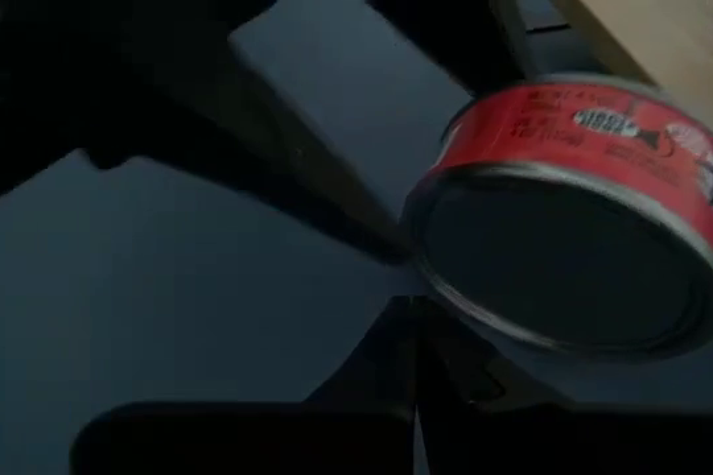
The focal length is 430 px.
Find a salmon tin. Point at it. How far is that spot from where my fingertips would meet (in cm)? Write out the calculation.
Where the fingertips would meet: at (410, 313), depth ≈ 10.9 cm
Salmon tin: at (573, 211), depth ≈ 9.0 cm
Forward = object depth − fingertip depth = 9.0 − 10.9 = -1.9 cm
Right of the fingertips ≈ 3.2 cm
Down from the fingertips ≈ -2.5 cm
Straight-line distance = √(forward² + right² + down²) = √((-1.9)² + 3.2² + (-2.5)²) = 4.5 cm
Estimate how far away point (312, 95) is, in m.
0.210
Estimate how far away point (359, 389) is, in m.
0.060
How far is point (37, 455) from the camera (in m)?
0.127
